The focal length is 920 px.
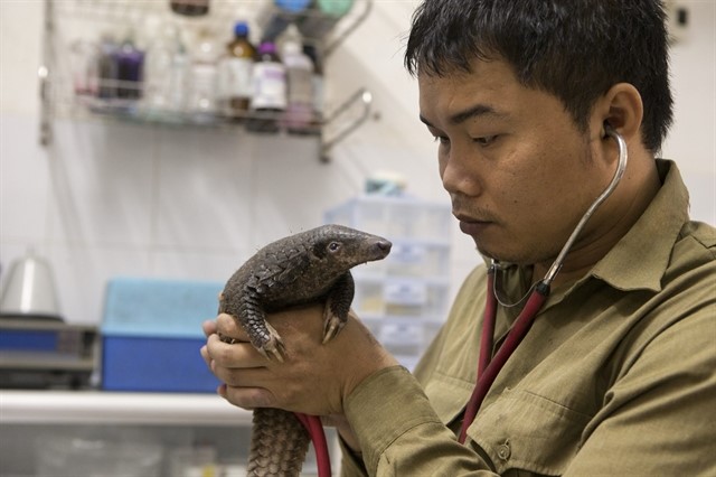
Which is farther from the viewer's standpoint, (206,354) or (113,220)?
(113,220)

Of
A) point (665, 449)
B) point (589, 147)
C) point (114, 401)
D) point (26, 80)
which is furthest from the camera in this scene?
point (26, 80)

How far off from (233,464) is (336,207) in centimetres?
84

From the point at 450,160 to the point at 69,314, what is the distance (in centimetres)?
200

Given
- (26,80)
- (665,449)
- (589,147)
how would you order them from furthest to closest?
(26,80) → (589,147) → (665,449)

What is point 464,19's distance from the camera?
3.46 ft

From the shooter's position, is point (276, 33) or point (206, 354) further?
point (276, 33)

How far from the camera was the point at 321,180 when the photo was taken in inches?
119

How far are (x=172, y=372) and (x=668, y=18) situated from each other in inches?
68.5

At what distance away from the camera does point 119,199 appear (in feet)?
9.30

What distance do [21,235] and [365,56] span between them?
1.25m

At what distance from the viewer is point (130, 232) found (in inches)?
112

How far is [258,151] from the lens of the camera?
2.96 m

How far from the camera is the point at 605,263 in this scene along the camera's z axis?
3.50ft

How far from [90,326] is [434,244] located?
997 millimetres

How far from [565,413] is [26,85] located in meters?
2.27

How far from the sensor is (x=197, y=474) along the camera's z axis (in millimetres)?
2445

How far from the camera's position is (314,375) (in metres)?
1.10

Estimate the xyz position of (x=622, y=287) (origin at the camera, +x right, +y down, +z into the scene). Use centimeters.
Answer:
(30, 5, 103)

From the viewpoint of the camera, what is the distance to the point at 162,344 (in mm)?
2494

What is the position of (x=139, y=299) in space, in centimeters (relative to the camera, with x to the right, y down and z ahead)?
(-61, 17, 254)

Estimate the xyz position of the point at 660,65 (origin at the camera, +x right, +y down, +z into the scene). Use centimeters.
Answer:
(36, -21, 109)

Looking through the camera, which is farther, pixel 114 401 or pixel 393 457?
pixel 114 401
